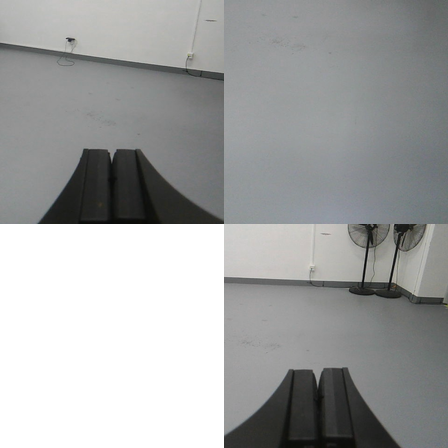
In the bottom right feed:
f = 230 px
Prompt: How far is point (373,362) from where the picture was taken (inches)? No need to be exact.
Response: 72 in

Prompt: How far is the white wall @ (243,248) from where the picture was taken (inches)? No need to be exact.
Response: 126 in

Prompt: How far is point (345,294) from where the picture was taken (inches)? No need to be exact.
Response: 133 in

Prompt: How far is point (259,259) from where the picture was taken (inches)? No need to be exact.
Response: 131 in

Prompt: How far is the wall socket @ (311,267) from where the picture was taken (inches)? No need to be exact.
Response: 136 in

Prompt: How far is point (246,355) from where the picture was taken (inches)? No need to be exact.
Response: 68 in

